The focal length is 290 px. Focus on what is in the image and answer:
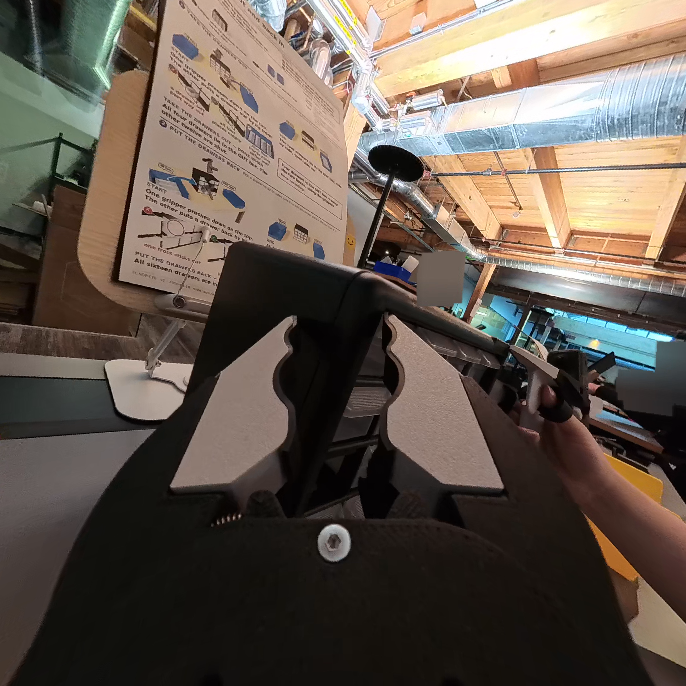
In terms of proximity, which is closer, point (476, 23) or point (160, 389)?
point (160, 389)

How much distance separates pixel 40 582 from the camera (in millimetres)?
155

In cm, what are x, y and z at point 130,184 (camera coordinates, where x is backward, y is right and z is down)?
(-26.6, -19.6, -14.7)

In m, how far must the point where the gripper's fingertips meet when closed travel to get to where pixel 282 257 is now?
0.05

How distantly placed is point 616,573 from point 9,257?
3.46 metres

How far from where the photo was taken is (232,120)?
33.6 cm

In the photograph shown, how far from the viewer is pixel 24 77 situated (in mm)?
4046

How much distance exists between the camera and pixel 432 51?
2.29 meters

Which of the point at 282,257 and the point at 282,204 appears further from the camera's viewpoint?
the point at 282,204

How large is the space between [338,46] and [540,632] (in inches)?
160.76

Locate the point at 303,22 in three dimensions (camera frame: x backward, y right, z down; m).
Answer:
(-2.955, -0.405, -3.292)

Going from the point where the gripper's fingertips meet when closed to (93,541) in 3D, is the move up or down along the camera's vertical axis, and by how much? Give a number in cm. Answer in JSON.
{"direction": "down", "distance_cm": 5.2}

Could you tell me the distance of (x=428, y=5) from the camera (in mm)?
2379

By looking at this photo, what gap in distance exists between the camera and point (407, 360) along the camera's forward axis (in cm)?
10.0

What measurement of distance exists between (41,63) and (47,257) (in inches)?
184.84

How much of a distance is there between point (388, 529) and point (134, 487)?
0.06 meters

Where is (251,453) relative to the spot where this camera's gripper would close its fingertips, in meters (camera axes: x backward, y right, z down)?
(0.083, -0.022, 0.041)

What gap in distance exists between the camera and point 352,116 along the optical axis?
2.89 metres

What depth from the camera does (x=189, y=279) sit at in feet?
0.97

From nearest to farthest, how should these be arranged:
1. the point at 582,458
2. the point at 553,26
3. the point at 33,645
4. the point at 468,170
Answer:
the point at 33,645, the point at 582,458, the point at 553,26, the point at 468,170

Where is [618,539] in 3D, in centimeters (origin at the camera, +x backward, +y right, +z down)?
(-31.5, 30.1, 21.5)

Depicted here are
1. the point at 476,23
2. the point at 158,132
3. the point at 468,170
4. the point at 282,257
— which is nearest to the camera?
the point at 282,257

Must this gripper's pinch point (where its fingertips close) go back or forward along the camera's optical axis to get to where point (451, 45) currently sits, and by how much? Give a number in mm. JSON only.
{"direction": "forward", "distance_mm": 2028}

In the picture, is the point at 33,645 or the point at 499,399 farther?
the point at 499,399

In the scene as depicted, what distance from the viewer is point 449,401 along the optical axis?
84 millimetres

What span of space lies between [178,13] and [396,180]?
4496 mm

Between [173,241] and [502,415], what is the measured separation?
324 millimetres
